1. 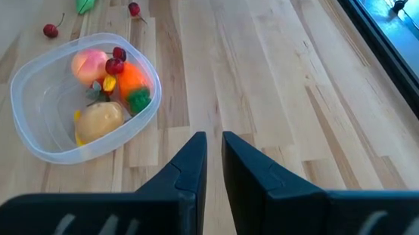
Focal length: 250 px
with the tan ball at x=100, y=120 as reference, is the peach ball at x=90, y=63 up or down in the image Up
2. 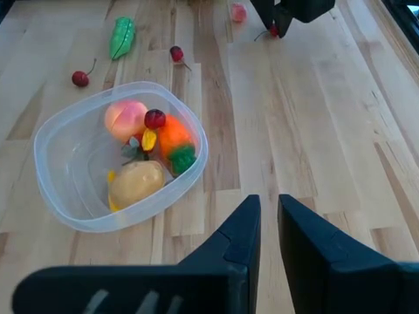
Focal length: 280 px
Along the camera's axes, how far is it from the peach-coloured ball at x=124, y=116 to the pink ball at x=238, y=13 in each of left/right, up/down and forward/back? Right 13.1 cm, up 21.8 cm and forward 18.7 cm
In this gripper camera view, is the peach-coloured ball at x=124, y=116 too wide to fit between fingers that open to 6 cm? Nope
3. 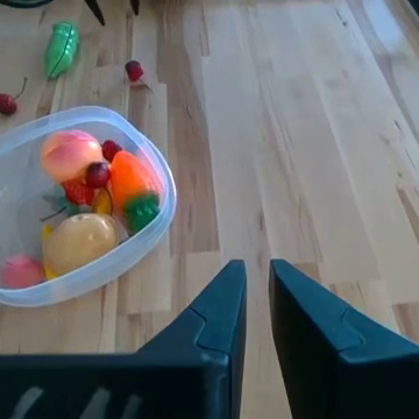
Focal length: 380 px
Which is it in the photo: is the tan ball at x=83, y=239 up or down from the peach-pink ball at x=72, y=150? Down
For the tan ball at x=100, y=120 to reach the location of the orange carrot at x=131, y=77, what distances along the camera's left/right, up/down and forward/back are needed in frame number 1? Right 2.4 cm, up 5.4 cm and forward 4.6 cm
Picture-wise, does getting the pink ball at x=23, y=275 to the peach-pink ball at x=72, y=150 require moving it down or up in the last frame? Up
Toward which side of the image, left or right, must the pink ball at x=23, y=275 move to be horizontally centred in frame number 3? Right
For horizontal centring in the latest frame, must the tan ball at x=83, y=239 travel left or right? Right
